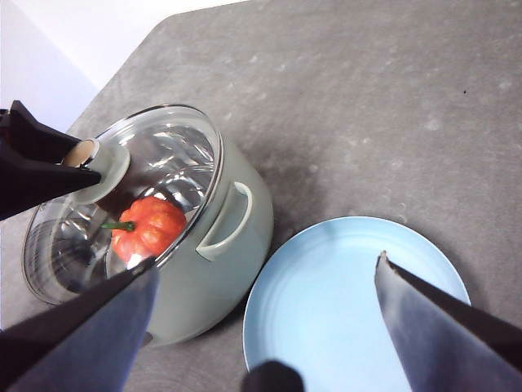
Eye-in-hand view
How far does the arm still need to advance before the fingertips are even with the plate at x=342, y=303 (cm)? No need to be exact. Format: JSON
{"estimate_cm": 18}
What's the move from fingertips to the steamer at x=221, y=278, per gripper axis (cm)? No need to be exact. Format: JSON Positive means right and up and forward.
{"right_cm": -4, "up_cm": -12, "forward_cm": 17}
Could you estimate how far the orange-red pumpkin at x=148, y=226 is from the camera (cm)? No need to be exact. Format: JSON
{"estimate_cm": 38}
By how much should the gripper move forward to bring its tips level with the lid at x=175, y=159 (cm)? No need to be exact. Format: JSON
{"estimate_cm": 33}
